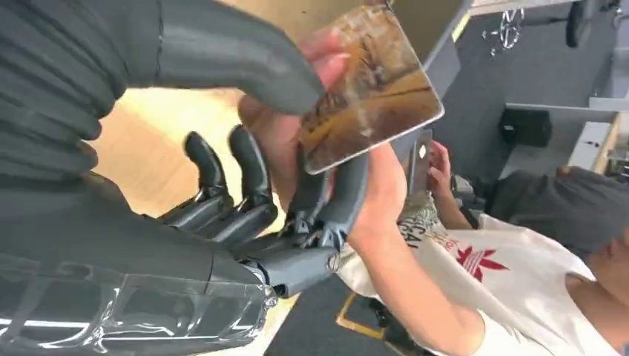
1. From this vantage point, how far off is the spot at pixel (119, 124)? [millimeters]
290 mm
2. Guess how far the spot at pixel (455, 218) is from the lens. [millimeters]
872 mm
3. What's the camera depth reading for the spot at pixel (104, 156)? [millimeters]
288 mm
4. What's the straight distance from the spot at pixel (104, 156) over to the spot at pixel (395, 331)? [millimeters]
2338 mm
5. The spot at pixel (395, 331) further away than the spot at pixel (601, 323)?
yes
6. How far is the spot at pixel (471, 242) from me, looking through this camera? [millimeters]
788 mm
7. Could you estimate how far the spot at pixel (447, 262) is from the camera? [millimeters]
717 mm
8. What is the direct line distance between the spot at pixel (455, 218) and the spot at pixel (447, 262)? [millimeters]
194 mm
